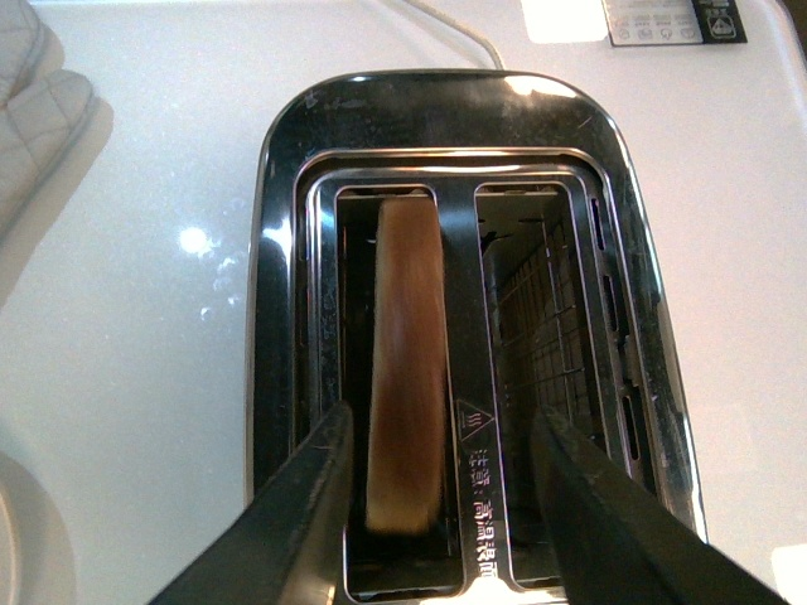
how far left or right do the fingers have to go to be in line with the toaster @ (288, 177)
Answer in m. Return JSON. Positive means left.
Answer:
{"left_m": 0.052}
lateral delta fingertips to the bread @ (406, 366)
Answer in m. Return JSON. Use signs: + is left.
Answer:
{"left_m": 0.007}
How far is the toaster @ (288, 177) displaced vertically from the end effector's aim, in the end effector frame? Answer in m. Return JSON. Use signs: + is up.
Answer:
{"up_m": 0.018}
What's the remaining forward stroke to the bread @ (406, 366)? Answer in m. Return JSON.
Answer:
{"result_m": 0.051}
